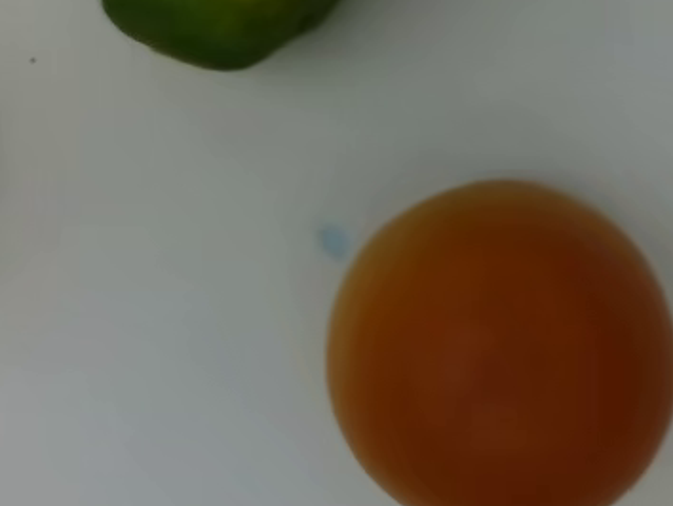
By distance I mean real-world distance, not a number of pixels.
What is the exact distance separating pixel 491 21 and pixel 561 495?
4.02 inches

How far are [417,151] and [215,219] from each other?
4.6cm

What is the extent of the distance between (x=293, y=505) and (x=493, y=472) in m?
0.066

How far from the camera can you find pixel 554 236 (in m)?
0.209

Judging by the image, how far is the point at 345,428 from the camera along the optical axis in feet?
0.697

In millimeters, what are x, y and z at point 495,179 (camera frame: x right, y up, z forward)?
(34, 16, 246)

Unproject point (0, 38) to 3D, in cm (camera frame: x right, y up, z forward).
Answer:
(-7.1, 4.5, 24.5)

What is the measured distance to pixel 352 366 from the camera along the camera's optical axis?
20.7 centimetres

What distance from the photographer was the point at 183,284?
24.7 cm

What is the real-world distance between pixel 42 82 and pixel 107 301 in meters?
0.049

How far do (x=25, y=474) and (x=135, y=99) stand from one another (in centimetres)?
8.5

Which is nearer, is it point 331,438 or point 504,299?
point 504,299

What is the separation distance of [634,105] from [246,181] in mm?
84

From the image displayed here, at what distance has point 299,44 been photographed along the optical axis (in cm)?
24.5

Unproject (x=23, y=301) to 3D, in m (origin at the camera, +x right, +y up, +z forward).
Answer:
(-0.068, -0.011, 0.247)

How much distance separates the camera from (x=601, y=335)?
0.200 m

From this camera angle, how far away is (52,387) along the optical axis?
24.8 cm

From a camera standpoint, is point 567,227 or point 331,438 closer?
point 567,227

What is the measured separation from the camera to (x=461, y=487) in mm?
199

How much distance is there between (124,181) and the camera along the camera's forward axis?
0.246 meters

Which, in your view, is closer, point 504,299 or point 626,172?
point 504,299
